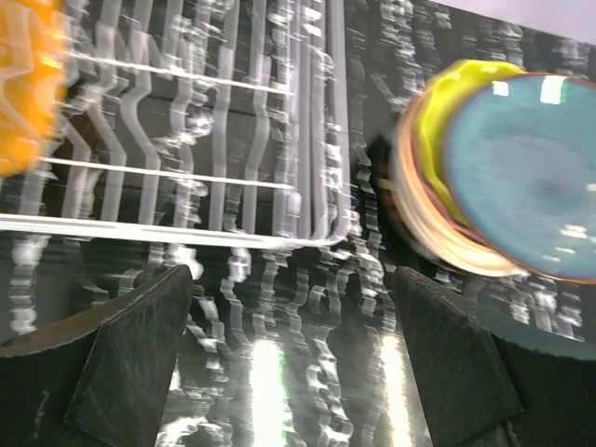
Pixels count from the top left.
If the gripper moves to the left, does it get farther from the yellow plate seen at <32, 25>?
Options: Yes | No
No
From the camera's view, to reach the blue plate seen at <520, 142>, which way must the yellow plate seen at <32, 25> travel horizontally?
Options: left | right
right
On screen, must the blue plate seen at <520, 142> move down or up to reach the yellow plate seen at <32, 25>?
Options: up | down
up
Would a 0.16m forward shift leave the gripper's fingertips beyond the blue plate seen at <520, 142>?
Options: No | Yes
No
